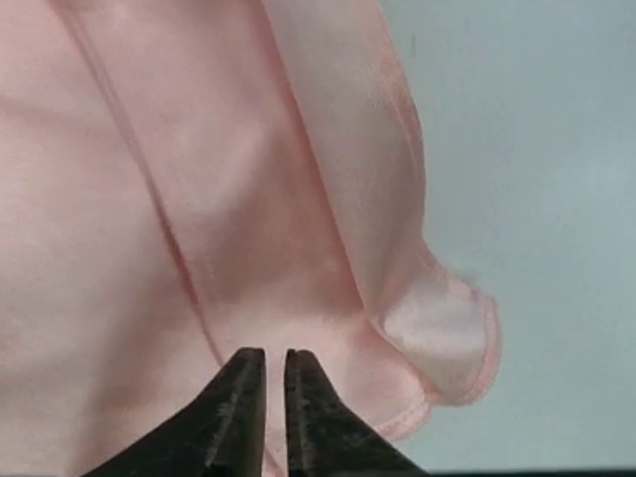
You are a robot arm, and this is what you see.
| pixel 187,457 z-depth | 8 cm |
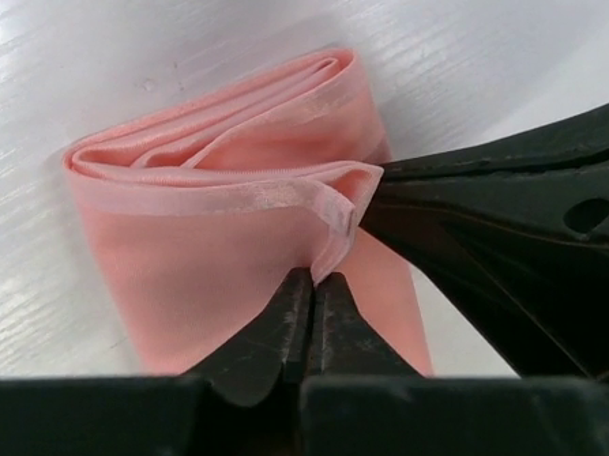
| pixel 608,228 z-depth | 8 cm |
